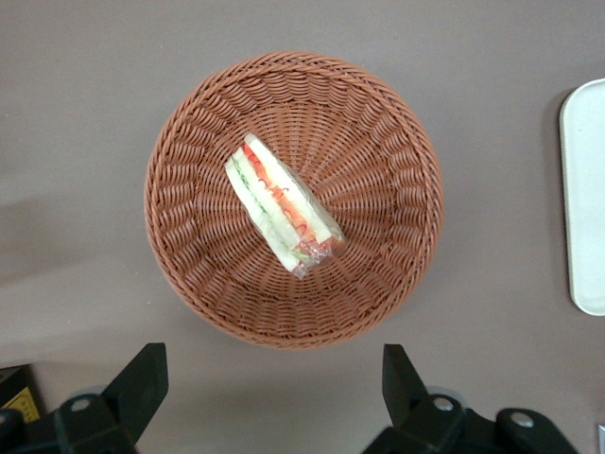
Q: Which direction, right or left, would a robot push the basket at column 336, row 170 to get it to the tray at column 586, row 197?
A: right
Q: Which vertical direction in the frame moves the gripper away from the tray at column 586, row 197?
A: down
